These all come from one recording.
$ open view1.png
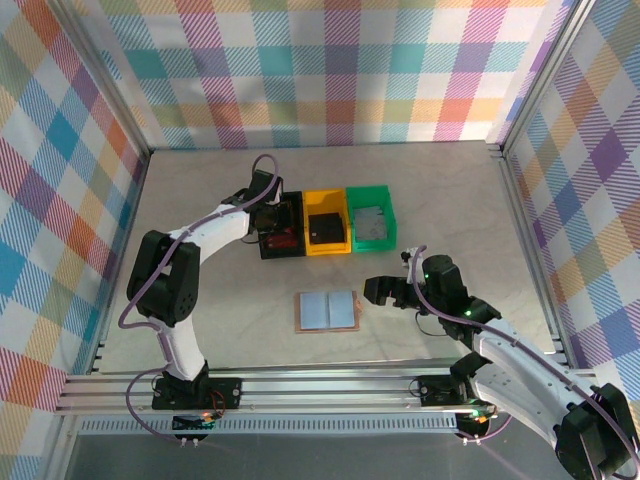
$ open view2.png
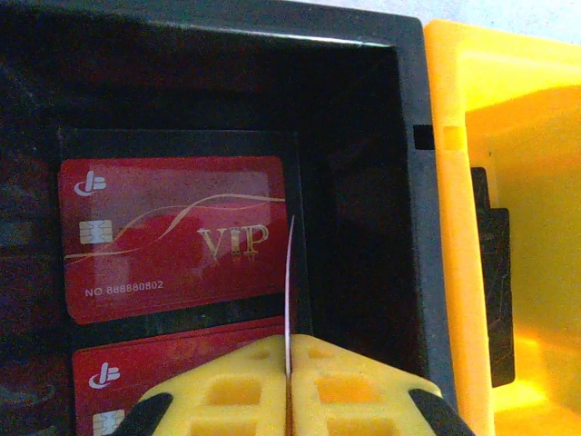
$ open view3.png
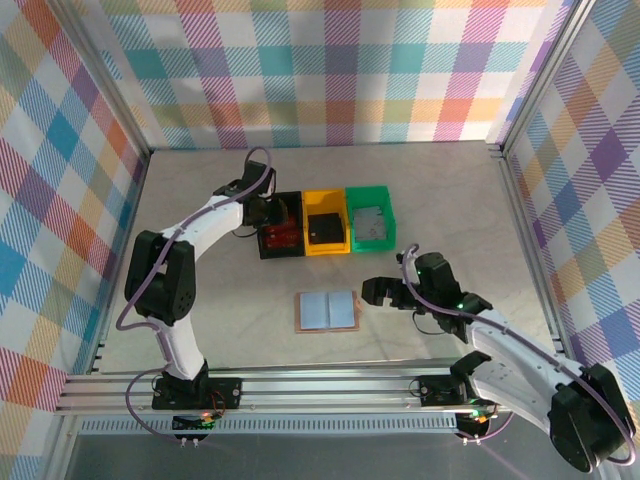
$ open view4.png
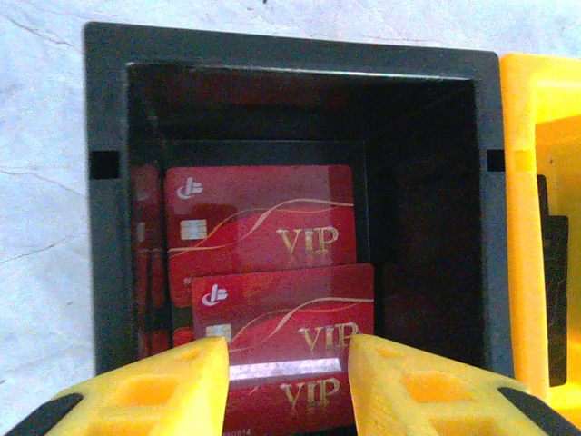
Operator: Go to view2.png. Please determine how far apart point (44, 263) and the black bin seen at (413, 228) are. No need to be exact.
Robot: 11 cm
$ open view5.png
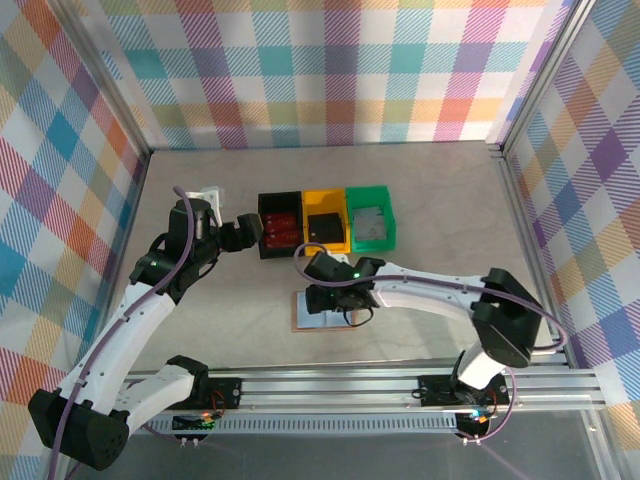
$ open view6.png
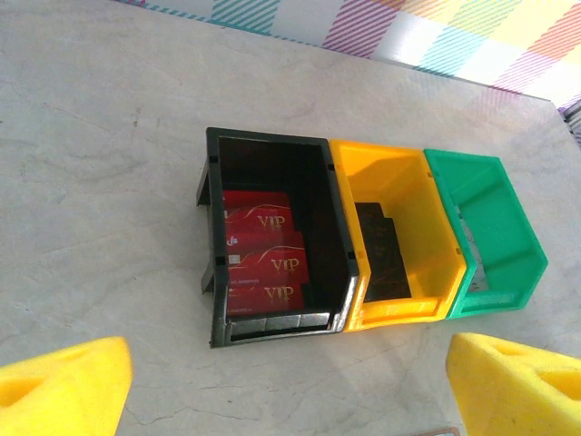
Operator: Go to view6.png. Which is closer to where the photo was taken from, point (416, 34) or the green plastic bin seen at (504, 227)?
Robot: The green plastic bin seen at (504, 227)
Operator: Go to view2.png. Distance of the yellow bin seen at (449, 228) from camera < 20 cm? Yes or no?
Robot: Yes
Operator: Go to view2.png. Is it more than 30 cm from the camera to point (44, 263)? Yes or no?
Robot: No
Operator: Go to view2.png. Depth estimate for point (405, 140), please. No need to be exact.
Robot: 10 cm
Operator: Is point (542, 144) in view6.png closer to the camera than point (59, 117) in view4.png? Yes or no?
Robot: No
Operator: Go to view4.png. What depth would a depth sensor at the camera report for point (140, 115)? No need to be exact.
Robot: 10 cm
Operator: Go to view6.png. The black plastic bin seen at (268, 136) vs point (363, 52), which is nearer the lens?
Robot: The black plastic bin seen at (268, 136)
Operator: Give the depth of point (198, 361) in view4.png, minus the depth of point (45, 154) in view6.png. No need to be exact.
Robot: -26 cm
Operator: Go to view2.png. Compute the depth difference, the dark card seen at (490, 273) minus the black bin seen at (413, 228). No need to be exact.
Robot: 10 cm
